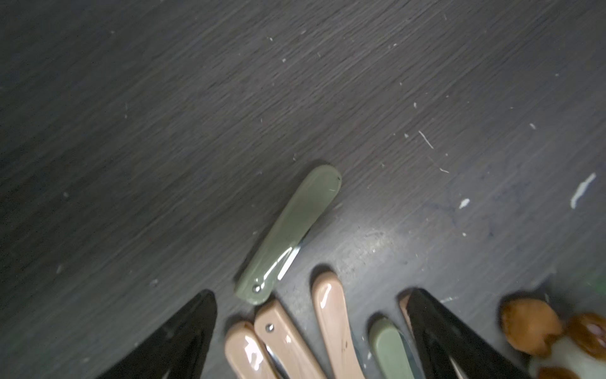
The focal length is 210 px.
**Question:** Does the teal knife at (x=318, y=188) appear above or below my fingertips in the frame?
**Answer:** above

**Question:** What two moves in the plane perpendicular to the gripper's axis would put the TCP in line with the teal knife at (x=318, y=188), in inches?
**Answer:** 0.3 to the right, then 0.8 up

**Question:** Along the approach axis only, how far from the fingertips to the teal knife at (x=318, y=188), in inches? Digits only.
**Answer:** 2.4

